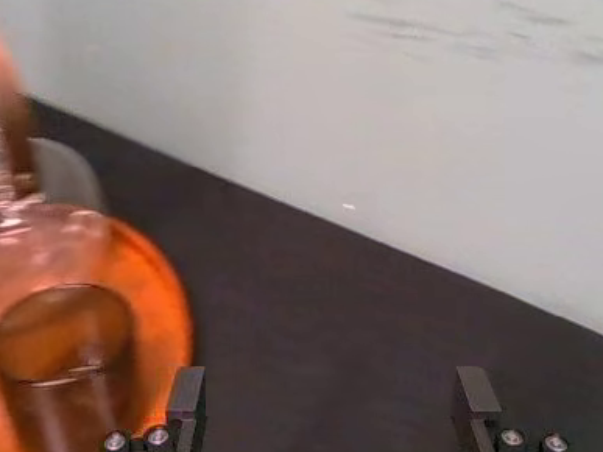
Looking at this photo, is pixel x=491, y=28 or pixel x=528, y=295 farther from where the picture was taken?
pixel x=528, y=295
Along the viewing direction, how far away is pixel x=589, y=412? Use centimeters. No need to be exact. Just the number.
33
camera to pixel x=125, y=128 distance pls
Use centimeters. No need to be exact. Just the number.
61
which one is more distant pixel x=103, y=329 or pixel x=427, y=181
pixel x=427, y=181
